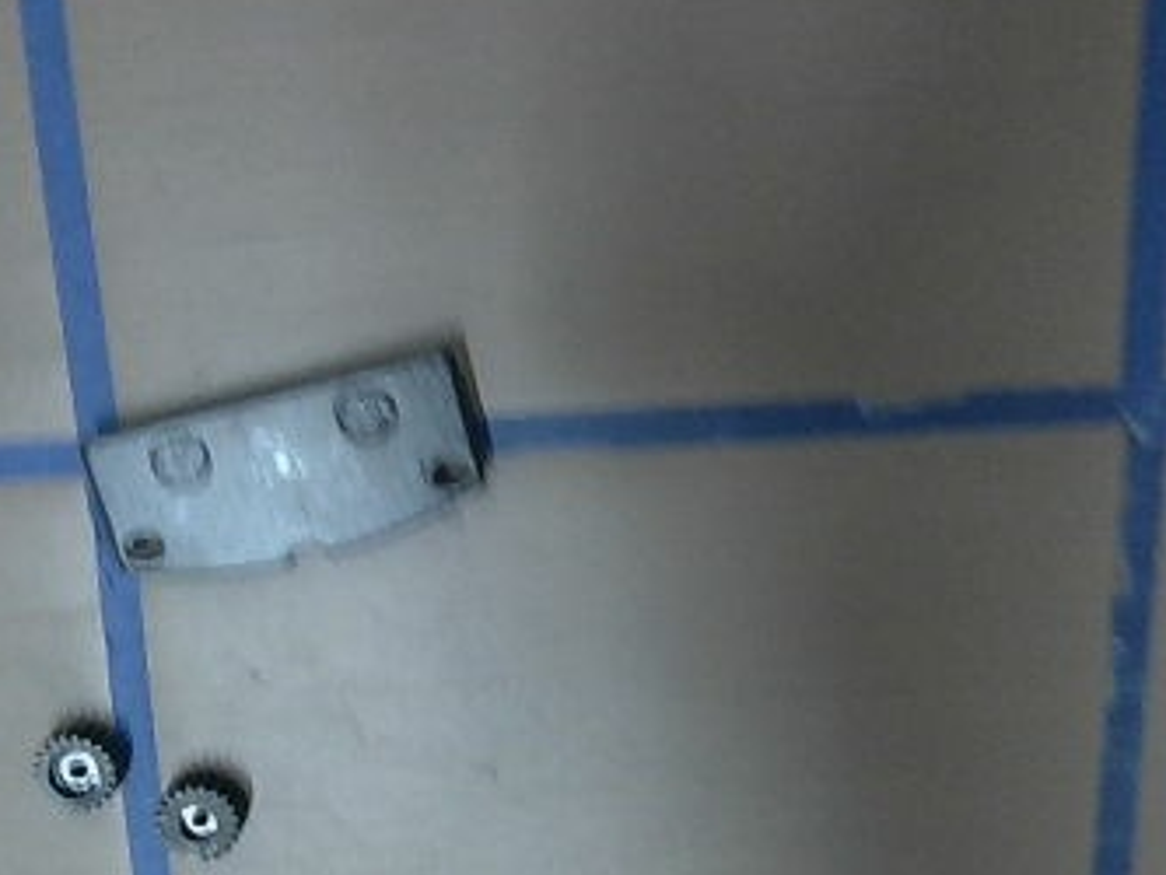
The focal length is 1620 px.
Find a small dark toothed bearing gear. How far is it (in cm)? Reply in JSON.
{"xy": [204, 806], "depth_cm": 40.1}
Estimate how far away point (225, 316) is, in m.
0.375
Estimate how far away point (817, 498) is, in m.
0.379
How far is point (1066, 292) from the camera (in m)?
0.361
